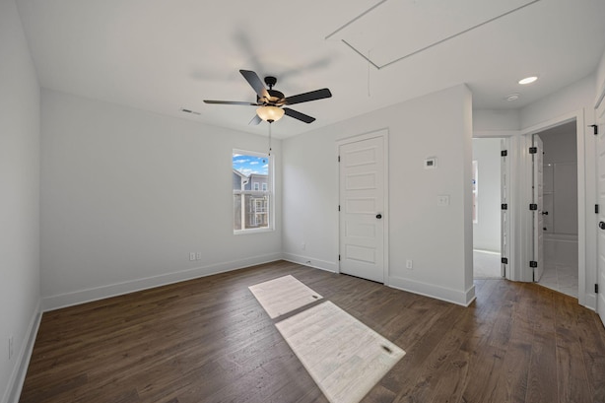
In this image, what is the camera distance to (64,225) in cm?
301

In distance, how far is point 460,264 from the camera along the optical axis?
291 cm

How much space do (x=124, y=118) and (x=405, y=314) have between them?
446 centimetres

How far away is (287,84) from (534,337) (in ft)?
11.6

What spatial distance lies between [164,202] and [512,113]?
555 centimetres

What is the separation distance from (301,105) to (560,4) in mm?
2593

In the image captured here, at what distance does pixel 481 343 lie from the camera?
213 centimetres

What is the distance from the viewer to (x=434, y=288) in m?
3.12

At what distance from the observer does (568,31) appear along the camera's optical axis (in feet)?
6.54

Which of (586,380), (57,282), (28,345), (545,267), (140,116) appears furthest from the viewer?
(545,267)

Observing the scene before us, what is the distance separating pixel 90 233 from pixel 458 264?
15.3 ft

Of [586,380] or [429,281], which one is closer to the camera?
[586,380]

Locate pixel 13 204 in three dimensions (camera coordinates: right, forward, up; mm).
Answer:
(-2144, 1816, -23)

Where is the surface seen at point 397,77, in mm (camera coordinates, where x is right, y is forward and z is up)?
(1071, 2738, 1393)

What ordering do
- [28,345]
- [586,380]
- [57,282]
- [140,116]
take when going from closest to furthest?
[586,380] < [28,345] < [57,282] < [140,116]

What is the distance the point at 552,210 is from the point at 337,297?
225 inches

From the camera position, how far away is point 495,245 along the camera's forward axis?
587 centimetres

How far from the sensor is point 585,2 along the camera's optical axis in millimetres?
1713

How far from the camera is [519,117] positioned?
3.70m

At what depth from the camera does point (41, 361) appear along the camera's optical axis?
6.46ft

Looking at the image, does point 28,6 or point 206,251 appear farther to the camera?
point 206,251

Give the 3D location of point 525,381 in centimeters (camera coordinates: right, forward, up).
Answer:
(155, 168, -125)

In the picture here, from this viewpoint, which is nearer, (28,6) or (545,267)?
(28,6)
